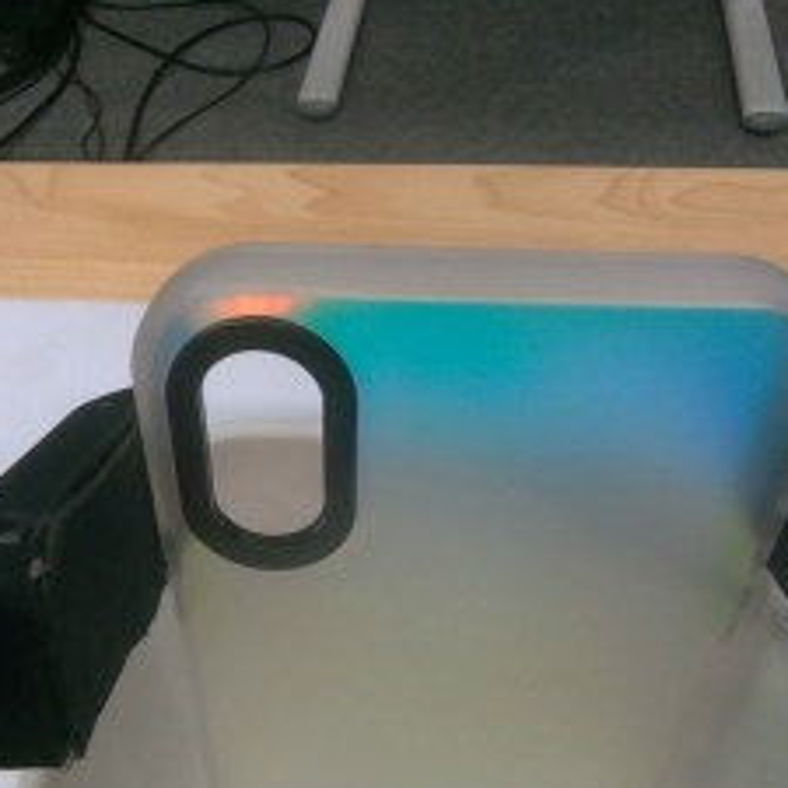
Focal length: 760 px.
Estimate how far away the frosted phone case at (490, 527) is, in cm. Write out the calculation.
Actual size ≈ 6.7 cm
Edge pixels: (162, 527), (775, 527)
Apparent size = 775 - 162 = 613 px
Depth = focal length × actual size / apparent size = 760 × 6.7 / 613 = 8.3 cm
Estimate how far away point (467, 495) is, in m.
0.08
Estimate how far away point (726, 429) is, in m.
0.08
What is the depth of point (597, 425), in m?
0.08
